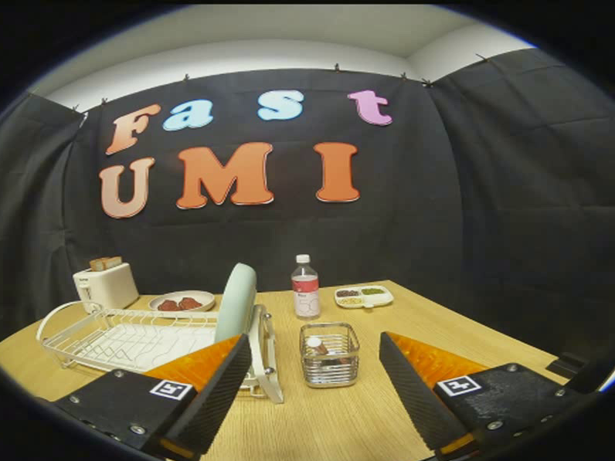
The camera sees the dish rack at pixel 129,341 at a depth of 375 mm.
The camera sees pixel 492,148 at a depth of 674 mm.
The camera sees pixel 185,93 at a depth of 804 mm.
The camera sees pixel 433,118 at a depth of 881 mm.
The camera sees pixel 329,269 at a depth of 881 mm.
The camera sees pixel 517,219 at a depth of 624 mm.
